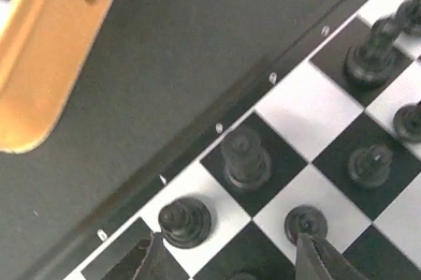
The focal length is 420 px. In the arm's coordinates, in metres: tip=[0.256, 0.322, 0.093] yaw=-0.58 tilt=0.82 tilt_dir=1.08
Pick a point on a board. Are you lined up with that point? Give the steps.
Board: at (304, 105)
Going straight down, the gripper lands at: (247, 266)
Error right in the image ≈ 0.025 m
Error up in the image ≈ 0.062 m
Image right, in the arm's axes = (cos(yaw), sin(yaw)) = (cos(-0.58), sin(-0.58)) = (0.836, -0.548)
Image up, in the arm's axes = (-sin(yaw), cos(yaw)) = (0.548, 0.836)
Move = error right × image right + error up × image up = 0.025 × (0.836, -0.548) + 0.062 × (0.548, 0.836) = (0.055, 0.038) m
Target = tip + move = (0.256, 0.322) + (0.055, 0.038) = (0.311, 0.360) m
Distance to move = √(0.055² + 0.038²) = 0.067 m
Lined up (within 0.02 m)? 0.067 ≥ 0.02, so no
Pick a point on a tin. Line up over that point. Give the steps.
Tin: at (68, 1)
Going straight down, the gripper lands at: (247, 266)
Error right in the image ≈ -0.073 m
Error up in the image ≈ 0.106 m
Image right, in the arm's axes = (cos(yaw), sin(yaw)) = (cos(-0.58), sin(-0.58)) = (0.836, -0.548)
Image up, in the arm's axes = (-sin(yaw), cos(yaw)) = (0.548, 0.836)
Move = error right × image right + error up × image up = -0.073 × (0.836, -0.548) + 0.106 × (0.548, 0.836) = (-0.003, 0.129) m
Target = tip + move = (0.256, 0.322) + (-0.003, 0.129) = (0.253, 0.451) m
Distance to move = √((-0.003)² + 0.129²) = 0.129 m
Lined up to begin with (within 0.02 m)? 0.129 ≥ 0.02, so no
